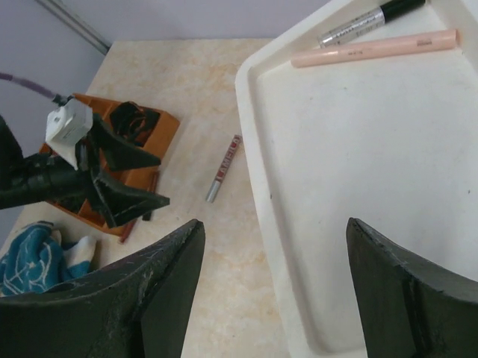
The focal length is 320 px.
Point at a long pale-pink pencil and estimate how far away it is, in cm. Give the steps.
Pixel: (374, 48)
Endpoints: (291, 60), (459, 38)
Apparent span = √((459 − 291)² + (60 − 38)²) = 169 px
True span ≈ 13.3 cm
Distance from the camera = focal length × true span / apparent span = 320 × 13.3 / 169 = 25.2 cm
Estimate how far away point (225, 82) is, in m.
0.673
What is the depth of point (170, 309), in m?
0.102
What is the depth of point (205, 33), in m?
0.735
